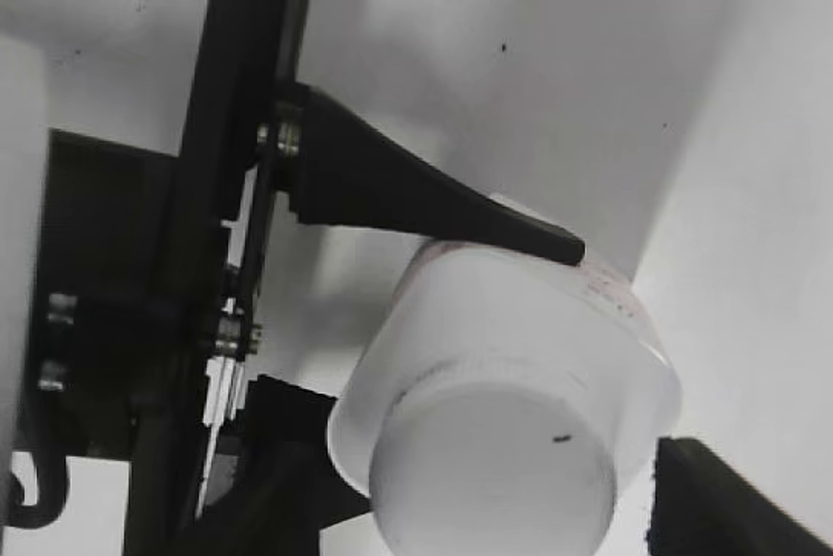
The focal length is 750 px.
Quick one: lateral offset from the jaws to the cap located at column 493, row 490, in m?
Right 0.001m.
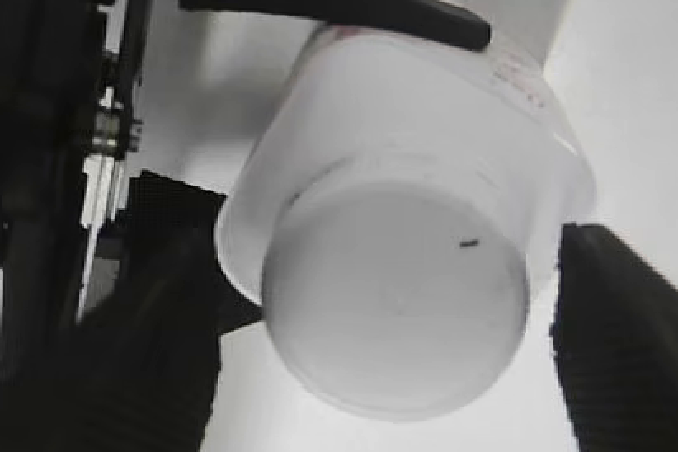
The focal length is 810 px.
Quick one: lateral offset from the jaws to the cap located at column 396, row 302, in m?
Right 0.001m.
